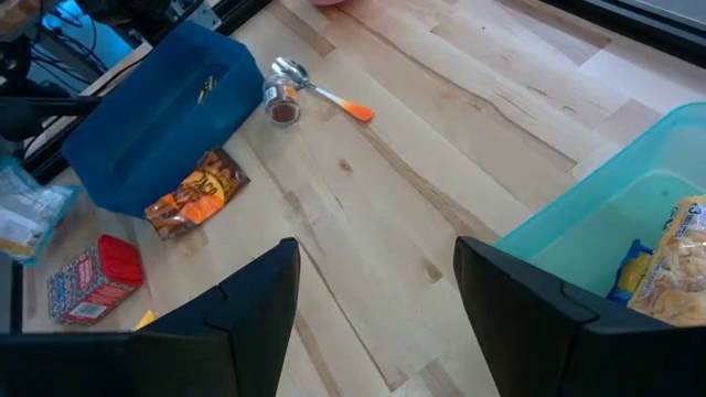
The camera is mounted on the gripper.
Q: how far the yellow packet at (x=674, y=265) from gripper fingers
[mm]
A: 177
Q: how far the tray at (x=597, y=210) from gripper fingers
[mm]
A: 241
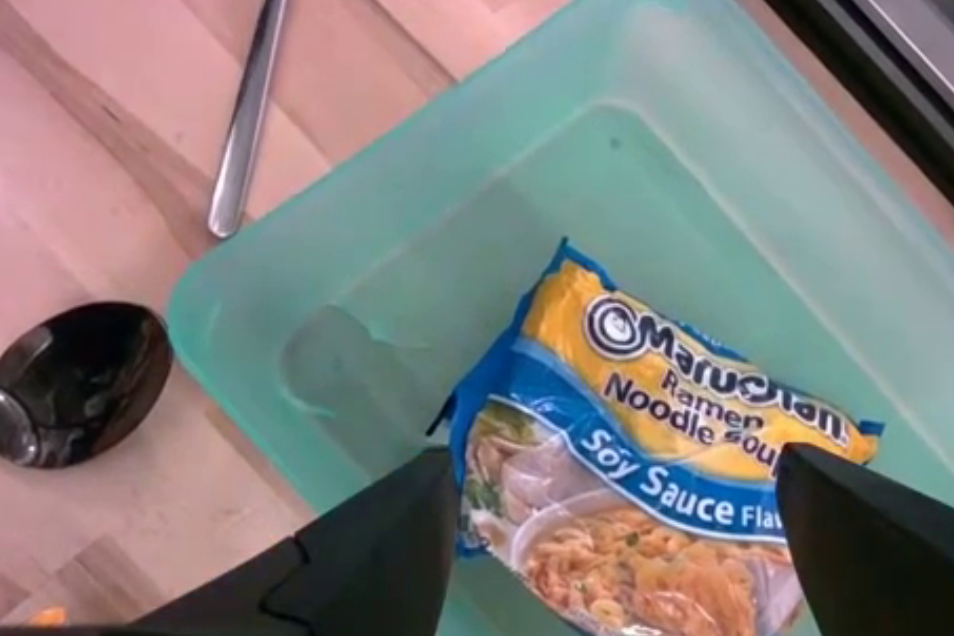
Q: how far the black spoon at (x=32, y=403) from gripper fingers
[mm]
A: 189
